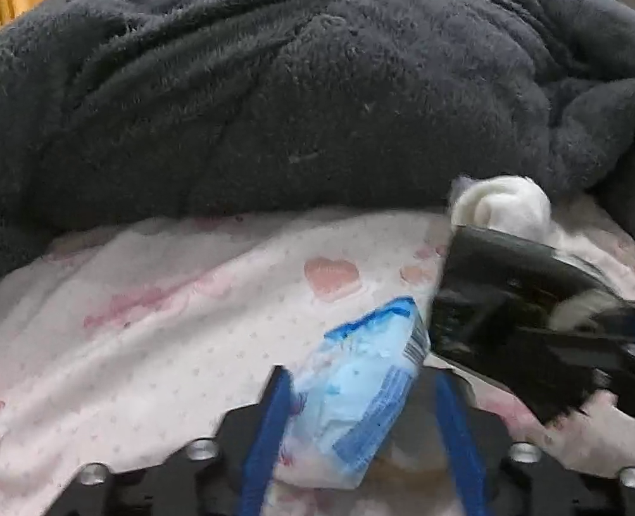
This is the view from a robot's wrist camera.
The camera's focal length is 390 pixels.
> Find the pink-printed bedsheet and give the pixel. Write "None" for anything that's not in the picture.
(163, 302)
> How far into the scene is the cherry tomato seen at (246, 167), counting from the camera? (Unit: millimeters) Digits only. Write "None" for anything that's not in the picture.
None
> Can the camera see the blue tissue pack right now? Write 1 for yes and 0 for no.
1
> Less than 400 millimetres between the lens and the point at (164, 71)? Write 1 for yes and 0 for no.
1
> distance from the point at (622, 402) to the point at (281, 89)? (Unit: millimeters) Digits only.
213
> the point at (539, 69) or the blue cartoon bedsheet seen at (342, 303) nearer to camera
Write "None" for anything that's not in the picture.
None
